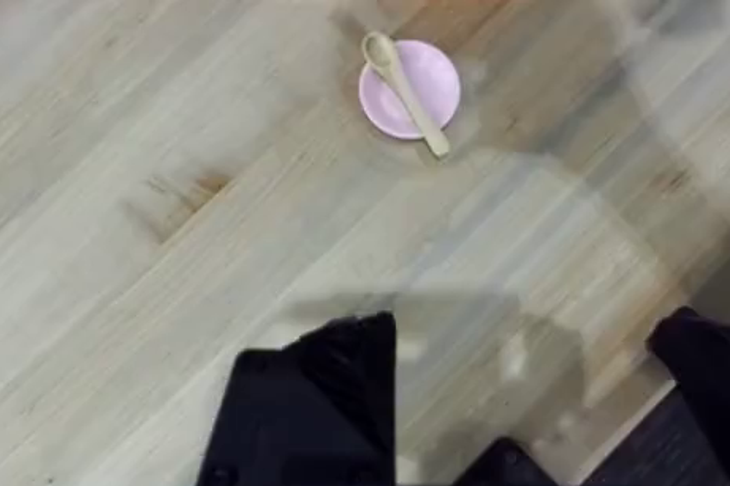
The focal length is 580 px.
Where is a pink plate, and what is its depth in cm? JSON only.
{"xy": [428, 68], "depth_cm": 45.5}
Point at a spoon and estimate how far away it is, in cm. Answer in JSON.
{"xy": [379, 46], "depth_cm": 45.4}
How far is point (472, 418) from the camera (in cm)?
44.4
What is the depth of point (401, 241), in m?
0.45
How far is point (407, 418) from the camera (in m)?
0.44
